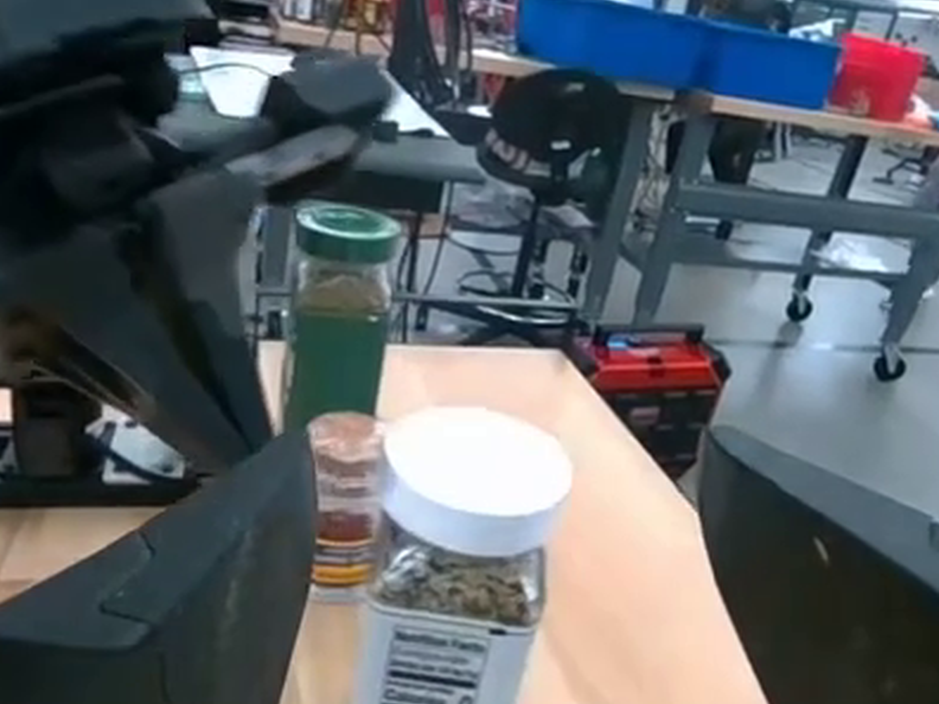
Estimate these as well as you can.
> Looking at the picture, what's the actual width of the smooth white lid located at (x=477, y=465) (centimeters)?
Roughly 4.4 cm
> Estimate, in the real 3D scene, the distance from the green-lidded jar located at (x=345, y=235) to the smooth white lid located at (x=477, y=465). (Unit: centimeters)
Roughly 16.3 cm
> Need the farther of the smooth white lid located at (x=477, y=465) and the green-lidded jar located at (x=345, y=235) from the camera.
The green-lidded jar
